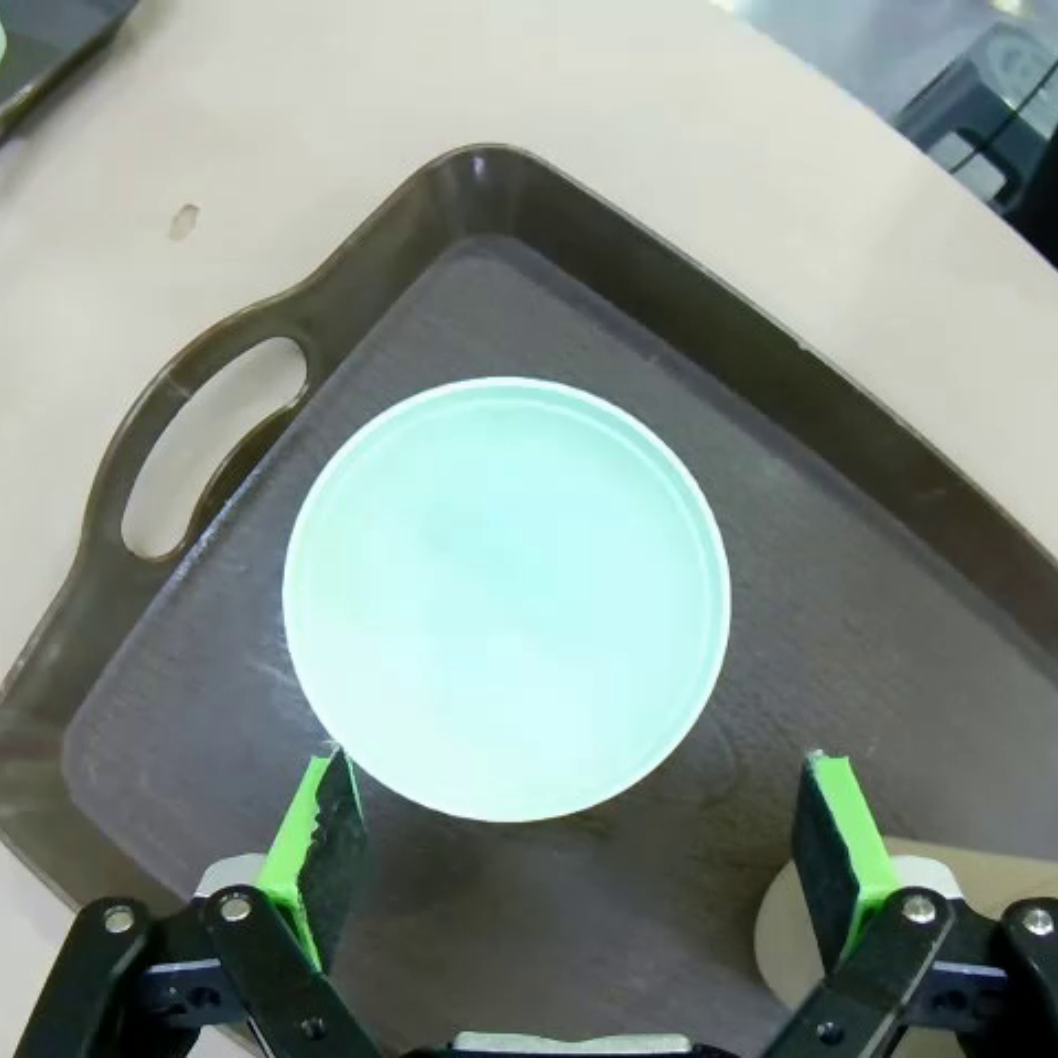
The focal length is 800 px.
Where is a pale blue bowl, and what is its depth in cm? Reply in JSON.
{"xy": [505, 567], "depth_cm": 20.6}
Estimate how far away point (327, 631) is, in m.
0.191
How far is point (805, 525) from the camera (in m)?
0.269
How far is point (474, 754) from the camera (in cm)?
19.0
